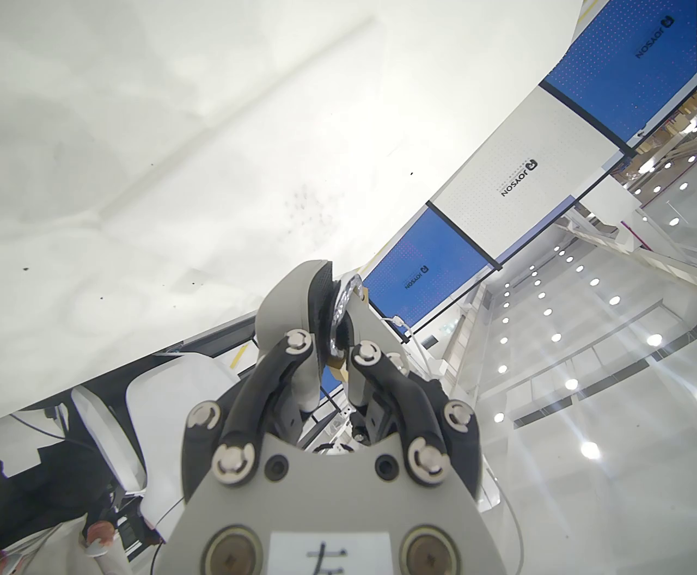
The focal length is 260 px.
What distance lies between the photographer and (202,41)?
0.340ft

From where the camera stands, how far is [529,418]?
714.6 centimetres

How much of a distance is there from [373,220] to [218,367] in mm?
421

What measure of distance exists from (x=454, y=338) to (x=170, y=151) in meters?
10.606

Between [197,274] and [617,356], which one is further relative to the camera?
[617,356]

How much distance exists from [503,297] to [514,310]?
0.909 meters

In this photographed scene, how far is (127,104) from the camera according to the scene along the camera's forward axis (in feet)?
0.339

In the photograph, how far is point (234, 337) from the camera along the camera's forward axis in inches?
93.06

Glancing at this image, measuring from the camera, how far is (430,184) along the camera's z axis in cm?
51.6

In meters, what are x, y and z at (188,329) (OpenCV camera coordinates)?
(-0.188, 0.051, 0.322)

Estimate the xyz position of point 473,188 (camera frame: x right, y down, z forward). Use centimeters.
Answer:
(146.7, -109.2, 278.8)

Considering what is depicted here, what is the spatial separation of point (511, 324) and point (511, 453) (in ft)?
14.770

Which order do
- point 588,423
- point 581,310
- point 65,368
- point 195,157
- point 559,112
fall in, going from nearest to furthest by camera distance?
point 195,157, point 65,368, point 559,112, point 588,423, point 581,310

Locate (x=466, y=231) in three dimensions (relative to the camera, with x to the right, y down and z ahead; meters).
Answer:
(1.464, -0.655, 2.942)

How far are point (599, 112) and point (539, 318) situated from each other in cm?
869.5

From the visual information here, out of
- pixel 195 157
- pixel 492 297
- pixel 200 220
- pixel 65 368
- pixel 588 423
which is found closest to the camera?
pixel 195 157

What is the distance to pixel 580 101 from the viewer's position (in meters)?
2.073

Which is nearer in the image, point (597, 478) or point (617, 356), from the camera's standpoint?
point (597, 478)

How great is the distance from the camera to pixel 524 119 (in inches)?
93.45

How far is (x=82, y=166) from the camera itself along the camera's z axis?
0.110 m

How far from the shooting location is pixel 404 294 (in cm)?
360.9

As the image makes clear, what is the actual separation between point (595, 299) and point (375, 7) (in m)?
11.293

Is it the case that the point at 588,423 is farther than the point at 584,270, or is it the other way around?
the point at 584,270
